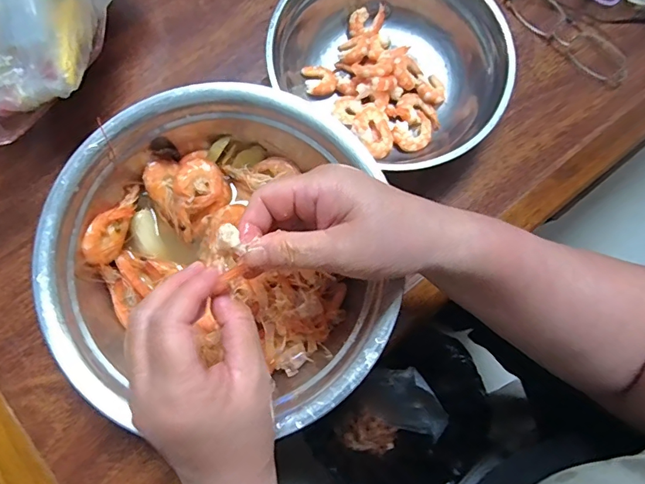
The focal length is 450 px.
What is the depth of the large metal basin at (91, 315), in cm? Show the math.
Endpoints: (31, 279), (403, 281)
Actual size ≈ 28.1 cm
Size in pixels = √((403 − 31)² + (281 − 279)²) = 372 px
Depth = focal length × actual size ÷ size in pixels = 450 × 28.1 ÷ 372 = 34.0 cm
